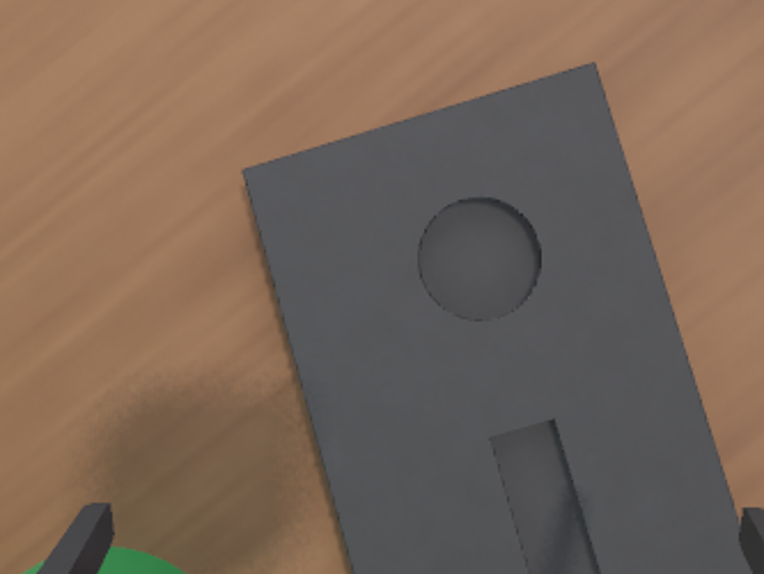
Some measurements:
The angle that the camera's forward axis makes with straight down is 7°.
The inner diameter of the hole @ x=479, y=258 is 1 inch.
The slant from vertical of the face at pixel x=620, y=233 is 90°.
